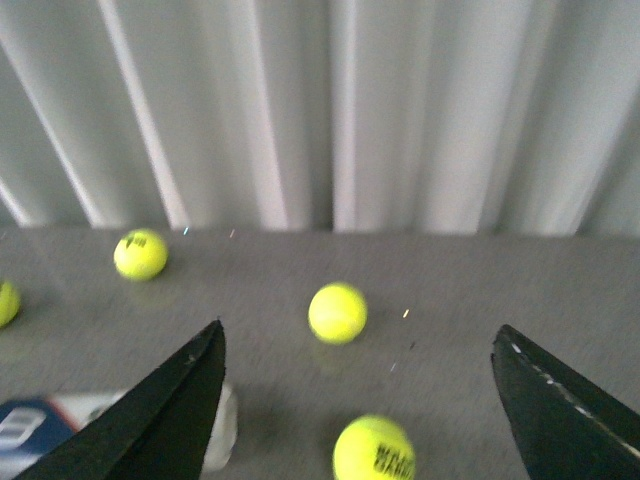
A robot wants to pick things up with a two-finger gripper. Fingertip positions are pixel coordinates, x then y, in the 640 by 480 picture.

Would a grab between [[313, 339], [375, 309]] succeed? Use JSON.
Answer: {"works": true}

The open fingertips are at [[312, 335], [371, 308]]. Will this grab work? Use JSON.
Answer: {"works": true}

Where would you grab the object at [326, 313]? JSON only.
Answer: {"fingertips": [[300, 320], [375, 314]]}

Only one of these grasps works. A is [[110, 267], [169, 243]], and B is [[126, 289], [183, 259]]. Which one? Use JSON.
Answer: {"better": "A", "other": "misses"}

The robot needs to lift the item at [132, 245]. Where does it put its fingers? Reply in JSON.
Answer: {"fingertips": [[109, 269], [173, 246]]}

